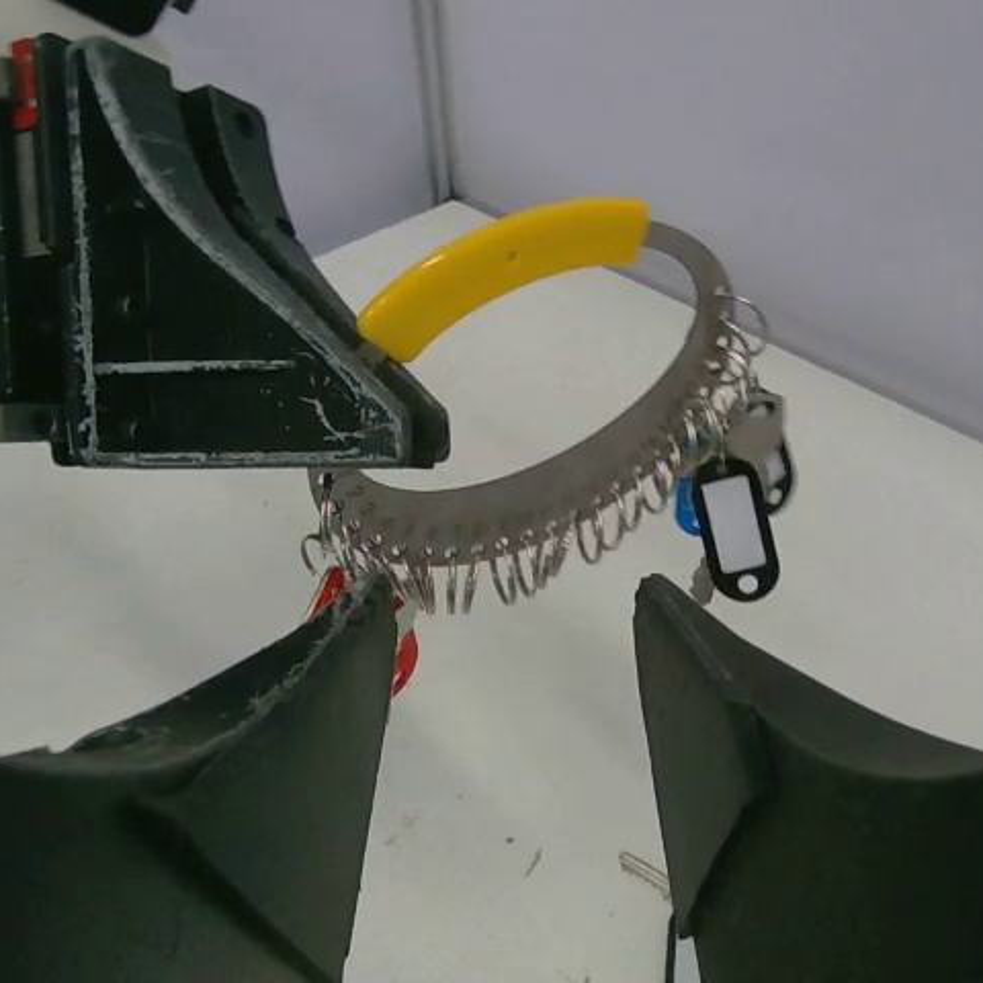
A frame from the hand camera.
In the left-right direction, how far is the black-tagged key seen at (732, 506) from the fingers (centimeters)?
6.9 centimeters right

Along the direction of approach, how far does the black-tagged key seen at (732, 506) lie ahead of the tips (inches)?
about 3.2 inches

